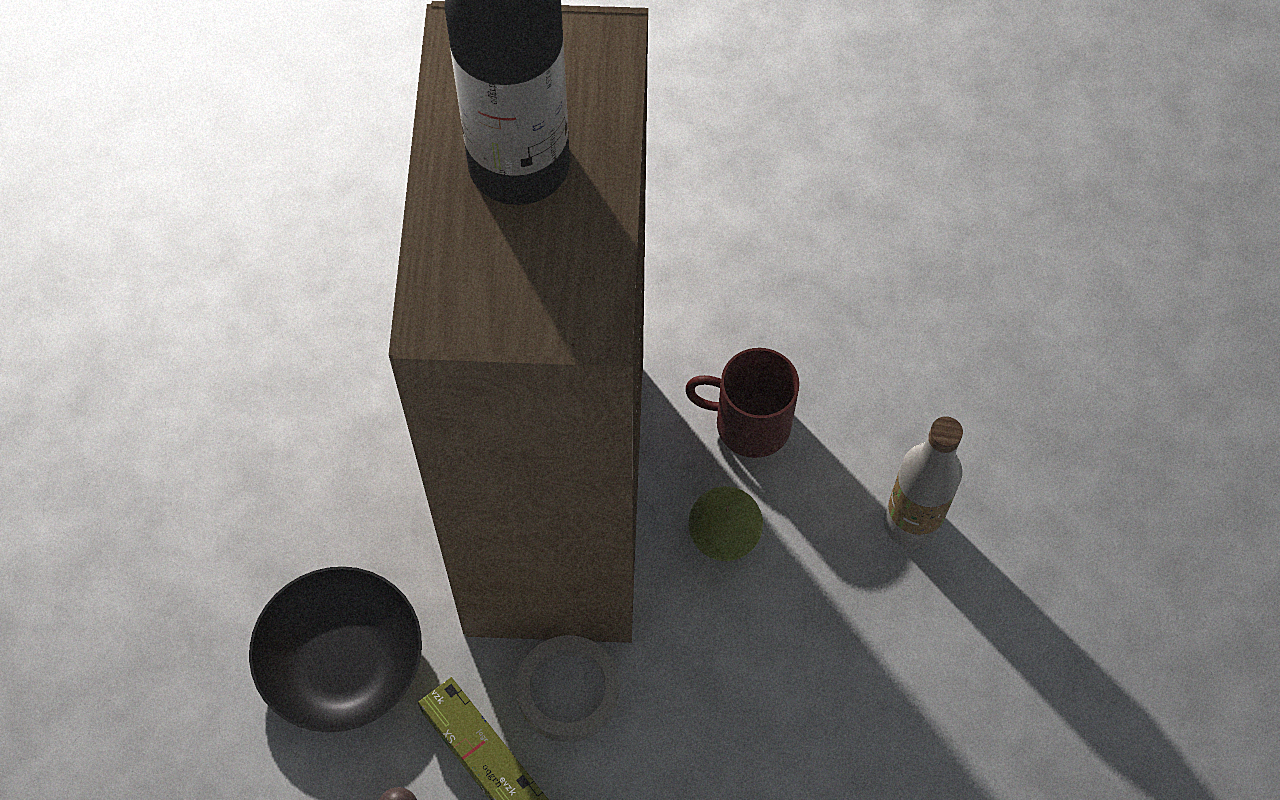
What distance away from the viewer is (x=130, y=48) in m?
2.15

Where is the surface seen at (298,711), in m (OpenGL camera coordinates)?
(-0.339, -0.309, -1.783)

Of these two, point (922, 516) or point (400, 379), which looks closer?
point (400, 379)

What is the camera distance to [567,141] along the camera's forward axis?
130.5 cm

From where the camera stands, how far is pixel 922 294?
2.01m

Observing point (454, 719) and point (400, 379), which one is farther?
point (454, 719)

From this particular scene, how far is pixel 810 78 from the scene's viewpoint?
213.6cm

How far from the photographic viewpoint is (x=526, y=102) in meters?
1.21

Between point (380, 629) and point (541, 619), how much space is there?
0.18 metres

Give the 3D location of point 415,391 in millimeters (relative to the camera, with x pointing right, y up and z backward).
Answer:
(-164, 6, -1316)

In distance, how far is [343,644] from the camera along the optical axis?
182.8cm

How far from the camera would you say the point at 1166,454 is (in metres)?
1.93

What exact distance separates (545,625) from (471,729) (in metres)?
0.13

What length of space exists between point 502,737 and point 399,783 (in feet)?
0.36

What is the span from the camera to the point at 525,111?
1.22m

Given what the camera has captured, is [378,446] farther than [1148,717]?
Yes

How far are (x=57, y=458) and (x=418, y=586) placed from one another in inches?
16.46

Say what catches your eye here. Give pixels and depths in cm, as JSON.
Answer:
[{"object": "bowl", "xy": [335, 649], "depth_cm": 182.6}, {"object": "bottle", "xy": [925, 486], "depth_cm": 174.7}]
